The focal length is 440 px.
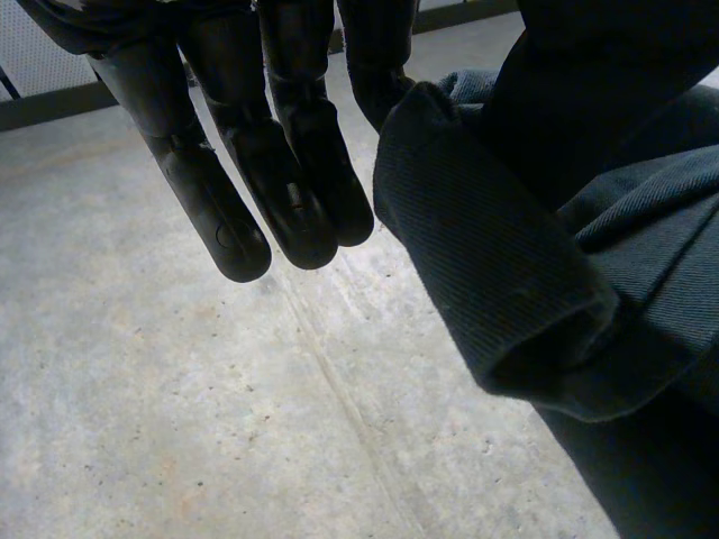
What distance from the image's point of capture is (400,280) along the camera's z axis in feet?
3.113

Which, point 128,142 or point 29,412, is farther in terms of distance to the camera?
point 128,142

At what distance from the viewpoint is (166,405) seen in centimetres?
76.7

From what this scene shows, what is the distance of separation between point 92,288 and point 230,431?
418mm

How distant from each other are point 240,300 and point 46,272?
40.2 cm

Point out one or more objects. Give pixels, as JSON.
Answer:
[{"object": "shorts", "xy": [517, 282]}]

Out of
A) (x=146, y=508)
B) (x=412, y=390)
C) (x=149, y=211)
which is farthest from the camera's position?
(x=149, y=211)

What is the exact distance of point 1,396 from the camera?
75.2cm

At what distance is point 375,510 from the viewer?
70.1 cm

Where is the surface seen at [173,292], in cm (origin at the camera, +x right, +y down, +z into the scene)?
(-37.9, 3.9, 89.0)

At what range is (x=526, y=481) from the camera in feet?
2.424

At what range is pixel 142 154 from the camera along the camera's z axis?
1093 mm

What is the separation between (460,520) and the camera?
0.700 metres

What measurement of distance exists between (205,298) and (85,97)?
0.690m

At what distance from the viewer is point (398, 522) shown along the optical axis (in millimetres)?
693

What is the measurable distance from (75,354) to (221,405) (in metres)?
0.292

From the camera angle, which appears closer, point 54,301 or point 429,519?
point 429,519

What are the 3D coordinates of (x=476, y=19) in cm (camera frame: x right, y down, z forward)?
(42.3, -92.4, 159.2)
